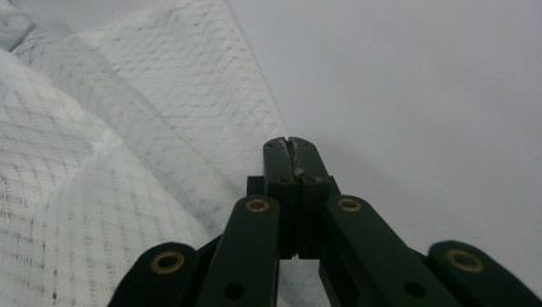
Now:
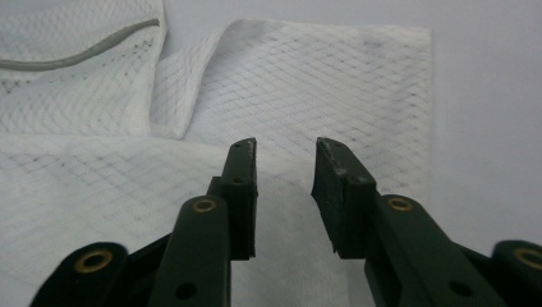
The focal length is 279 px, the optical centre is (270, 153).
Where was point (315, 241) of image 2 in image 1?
out of view
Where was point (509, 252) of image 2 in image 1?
on the gripper
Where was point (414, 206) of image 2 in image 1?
on the gripper
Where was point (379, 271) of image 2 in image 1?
on the gripper
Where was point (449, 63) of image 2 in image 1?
out of view
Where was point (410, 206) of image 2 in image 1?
on the gripper
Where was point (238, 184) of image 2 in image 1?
on the gripper
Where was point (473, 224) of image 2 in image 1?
out of view
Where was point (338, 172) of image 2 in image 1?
on the gripper
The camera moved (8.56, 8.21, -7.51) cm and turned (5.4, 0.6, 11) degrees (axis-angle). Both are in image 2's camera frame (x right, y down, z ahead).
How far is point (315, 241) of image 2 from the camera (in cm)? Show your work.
Same point in image 1: out of view, so can't triangulate
Depth by eye ≈ 12.3 cm
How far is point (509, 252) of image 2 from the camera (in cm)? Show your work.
Same point in image 1: it moves with the camera, so can't triangulate
Depth by eye ≈ 5.8 cm
